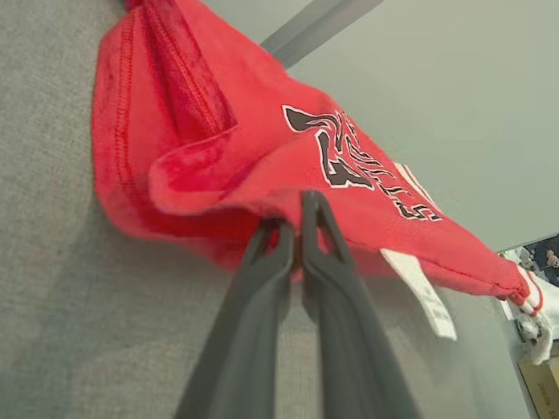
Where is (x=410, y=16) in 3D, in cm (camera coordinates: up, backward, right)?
(31.2, -61.3, 21.1)

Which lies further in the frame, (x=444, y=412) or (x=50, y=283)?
(x=444, y=412)

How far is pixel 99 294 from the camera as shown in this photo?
0.161 metres

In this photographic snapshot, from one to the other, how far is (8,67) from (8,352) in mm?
118

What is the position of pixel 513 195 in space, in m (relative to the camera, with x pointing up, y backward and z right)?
(0.038, -1.044, 0.627)

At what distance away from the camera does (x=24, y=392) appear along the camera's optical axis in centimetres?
13.1

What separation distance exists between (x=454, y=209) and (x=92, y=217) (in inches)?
42.20

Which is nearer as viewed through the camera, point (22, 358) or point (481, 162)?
point (22, 358)

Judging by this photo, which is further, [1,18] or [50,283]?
[1,18]

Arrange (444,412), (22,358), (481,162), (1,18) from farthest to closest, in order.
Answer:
(481,162), (444,412), (1,18), (22,358)

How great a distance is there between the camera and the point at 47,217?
0.155 meters

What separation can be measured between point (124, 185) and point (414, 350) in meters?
0.306

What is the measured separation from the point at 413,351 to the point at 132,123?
0.310 m

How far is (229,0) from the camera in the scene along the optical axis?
573 millimetres

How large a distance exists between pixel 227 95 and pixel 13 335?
0.135 meters

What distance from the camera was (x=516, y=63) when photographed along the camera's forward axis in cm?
69.5

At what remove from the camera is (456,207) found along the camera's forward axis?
3.536 ft

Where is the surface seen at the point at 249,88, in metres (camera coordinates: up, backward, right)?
(0.066, -0.212, -0.016)

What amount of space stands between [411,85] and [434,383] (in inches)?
21.42

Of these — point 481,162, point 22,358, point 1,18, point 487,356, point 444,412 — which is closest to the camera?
point 22,358

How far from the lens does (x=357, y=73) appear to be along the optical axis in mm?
706

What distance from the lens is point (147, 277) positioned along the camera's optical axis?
0.592 feet

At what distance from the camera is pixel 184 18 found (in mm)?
205
